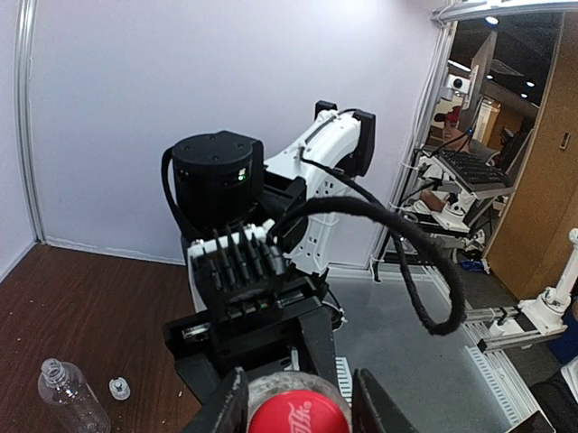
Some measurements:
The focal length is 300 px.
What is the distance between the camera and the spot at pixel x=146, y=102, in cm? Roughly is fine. 59 centimeters
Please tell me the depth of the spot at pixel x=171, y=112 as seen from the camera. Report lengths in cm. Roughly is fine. 61 centimeters
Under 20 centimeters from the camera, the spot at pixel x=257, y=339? yes
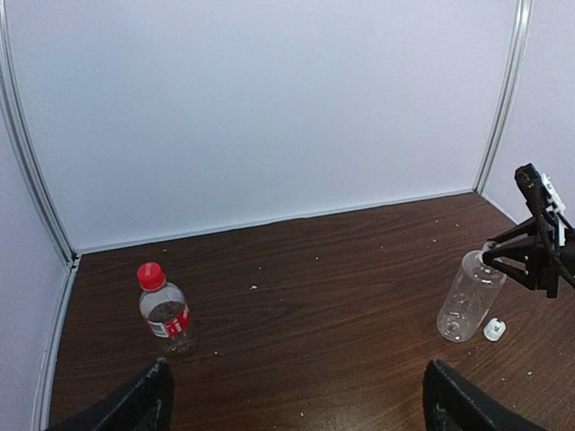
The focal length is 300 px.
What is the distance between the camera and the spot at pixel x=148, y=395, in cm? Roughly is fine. 7 centimeters
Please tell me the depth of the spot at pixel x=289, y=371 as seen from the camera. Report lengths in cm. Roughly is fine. 39 centimeters
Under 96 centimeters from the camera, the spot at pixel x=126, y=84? yes
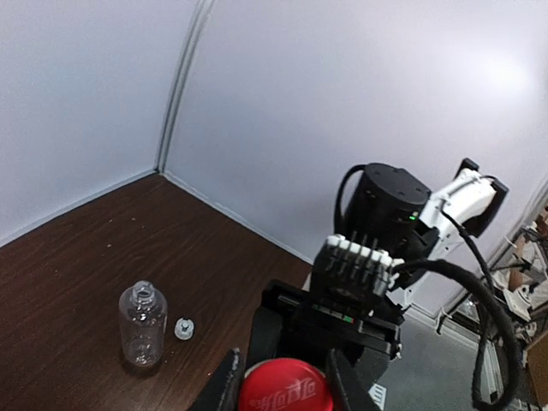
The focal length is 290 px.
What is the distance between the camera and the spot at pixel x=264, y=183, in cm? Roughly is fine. 80 centimeters
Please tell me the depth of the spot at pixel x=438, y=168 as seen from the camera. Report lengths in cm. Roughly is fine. 61 centimeters
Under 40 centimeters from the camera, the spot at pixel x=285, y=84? no
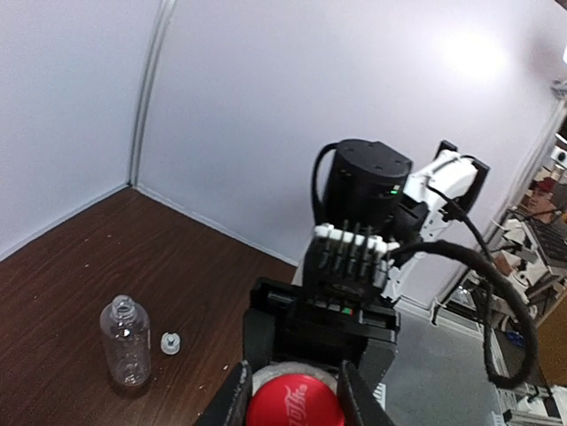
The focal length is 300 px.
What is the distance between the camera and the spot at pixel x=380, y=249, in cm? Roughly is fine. 12 centimeters
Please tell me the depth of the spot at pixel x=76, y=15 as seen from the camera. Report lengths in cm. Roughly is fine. 40 centimeters
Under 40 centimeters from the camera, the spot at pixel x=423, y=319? no
